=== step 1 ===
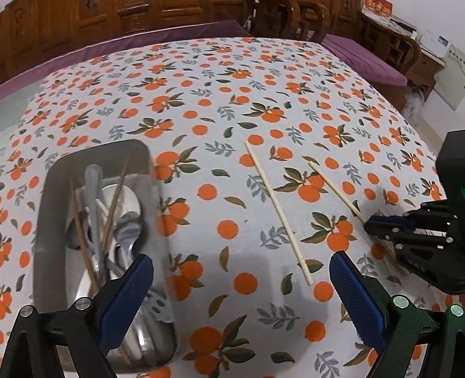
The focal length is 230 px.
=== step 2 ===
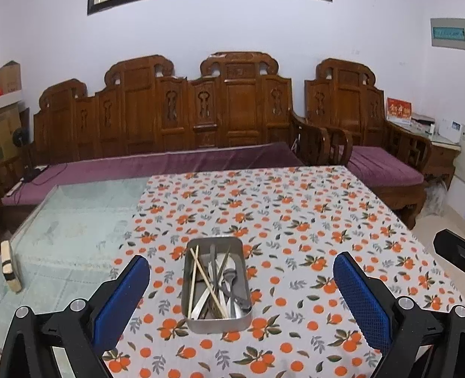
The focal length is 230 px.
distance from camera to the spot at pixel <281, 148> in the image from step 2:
143.5 cm.
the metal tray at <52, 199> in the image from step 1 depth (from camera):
18.7 cm.
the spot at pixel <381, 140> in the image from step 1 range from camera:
34.0 cm.
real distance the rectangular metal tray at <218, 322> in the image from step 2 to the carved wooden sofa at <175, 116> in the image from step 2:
137.6 cm.
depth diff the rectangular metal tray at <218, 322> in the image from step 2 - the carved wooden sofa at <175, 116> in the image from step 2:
-112.8 cm.
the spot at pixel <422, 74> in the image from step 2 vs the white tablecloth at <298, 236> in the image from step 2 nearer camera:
The white tablecloth at <298, 236> in the image from step 2.
